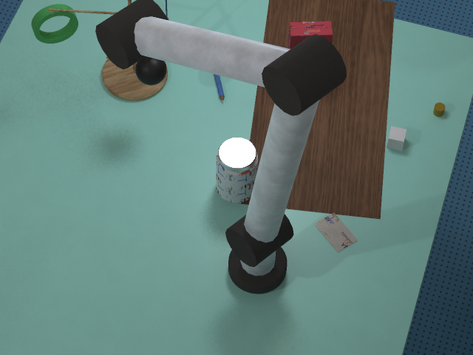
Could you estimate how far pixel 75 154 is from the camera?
2993 millimetres

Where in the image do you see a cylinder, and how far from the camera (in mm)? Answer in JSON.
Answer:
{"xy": [439, 109], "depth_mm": 3052}

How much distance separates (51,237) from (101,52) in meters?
0.518

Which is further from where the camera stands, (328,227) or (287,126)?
(328,227)

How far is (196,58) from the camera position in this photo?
2285 millimetres

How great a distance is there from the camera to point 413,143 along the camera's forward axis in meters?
3.026

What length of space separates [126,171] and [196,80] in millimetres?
298

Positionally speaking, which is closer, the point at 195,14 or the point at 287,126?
the point at 287,126

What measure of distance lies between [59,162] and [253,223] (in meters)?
0.576

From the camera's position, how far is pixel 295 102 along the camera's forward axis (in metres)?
2.148

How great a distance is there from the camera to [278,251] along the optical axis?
2.821 meters

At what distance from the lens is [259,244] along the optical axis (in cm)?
266.2

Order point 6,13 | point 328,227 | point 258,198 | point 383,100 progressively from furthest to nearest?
1. point 6,13
2. point 383,100
3. point 328,227
4. point 258,198

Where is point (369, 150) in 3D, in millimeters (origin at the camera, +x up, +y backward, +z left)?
(61, -3012, -300)

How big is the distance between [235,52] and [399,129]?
2.822 feet

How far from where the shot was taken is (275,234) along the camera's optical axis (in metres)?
2.661

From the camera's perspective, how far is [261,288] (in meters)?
2.782

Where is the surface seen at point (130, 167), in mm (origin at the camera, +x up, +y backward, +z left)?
(22, -2975, 237)
